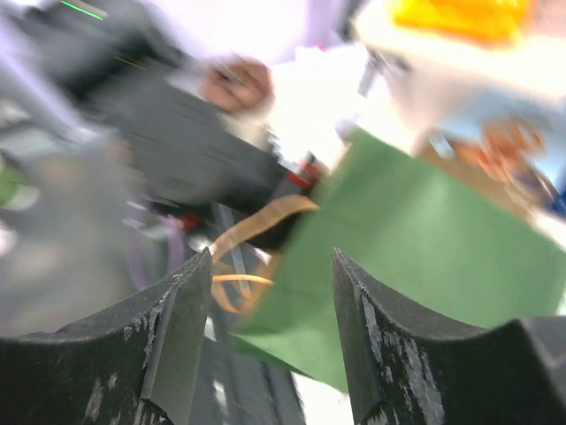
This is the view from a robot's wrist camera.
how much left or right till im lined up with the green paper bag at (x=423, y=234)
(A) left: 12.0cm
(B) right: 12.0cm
(B) right: 12.0cm
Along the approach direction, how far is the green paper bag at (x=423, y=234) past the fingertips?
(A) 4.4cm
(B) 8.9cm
(B) 8.9cm
